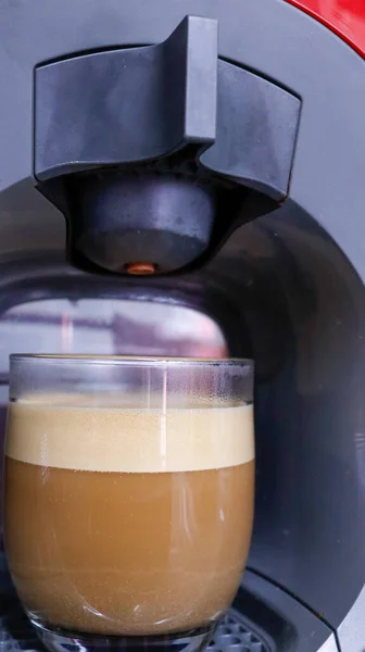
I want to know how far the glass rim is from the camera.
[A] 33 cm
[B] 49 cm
A
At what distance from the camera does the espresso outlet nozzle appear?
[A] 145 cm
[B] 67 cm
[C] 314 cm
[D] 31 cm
D
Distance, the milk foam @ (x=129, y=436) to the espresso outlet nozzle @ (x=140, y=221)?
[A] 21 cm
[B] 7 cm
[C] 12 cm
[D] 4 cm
B
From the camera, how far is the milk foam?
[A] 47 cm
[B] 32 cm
B
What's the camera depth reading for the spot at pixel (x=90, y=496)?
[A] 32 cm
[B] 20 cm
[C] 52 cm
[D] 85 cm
A
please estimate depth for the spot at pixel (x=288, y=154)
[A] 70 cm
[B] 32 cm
B
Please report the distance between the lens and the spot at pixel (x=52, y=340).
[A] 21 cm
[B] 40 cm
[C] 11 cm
B
